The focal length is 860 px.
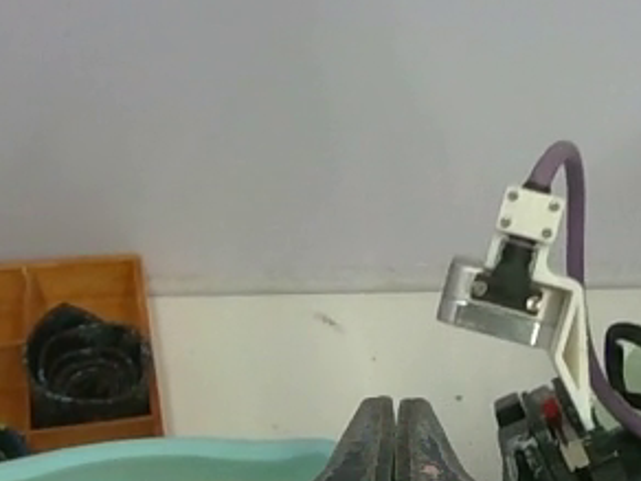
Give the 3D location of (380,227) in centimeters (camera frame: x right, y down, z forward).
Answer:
(5.4, -1.1, 75.7)

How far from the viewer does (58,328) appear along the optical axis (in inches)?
25.21

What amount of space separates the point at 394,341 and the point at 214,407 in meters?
0.172

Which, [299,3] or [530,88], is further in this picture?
[530,88]

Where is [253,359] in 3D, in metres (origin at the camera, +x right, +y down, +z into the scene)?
(-0.056, 0.101, 0.728)

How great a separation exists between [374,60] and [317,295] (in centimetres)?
23.7

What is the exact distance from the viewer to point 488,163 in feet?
2.377

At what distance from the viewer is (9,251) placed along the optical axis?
726 mm

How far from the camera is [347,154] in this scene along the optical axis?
2.300ft

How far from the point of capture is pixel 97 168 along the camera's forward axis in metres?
0.683

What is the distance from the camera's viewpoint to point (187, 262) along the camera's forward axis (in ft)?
2.487

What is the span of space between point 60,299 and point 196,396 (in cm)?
14.8

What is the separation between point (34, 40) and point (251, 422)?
31.7 cm

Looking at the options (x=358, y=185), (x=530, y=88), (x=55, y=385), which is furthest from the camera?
(x=358, y=185)

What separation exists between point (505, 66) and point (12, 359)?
0.436 meters

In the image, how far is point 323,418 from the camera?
2.256ft

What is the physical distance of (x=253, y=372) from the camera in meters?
0.717

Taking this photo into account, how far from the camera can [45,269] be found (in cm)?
72.8

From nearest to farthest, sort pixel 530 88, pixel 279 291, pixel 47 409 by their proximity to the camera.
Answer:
pixel 47 409, pixel 530 88, pixel 279 291

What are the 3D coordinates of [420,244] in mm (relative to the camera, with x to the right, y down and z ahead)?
(90, 5, 768)

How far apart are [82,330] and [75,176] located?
0.397 feet

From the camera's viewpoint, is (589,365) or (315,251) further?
(315,251)

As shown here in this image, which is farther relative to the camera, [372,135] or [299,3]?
[372,135]
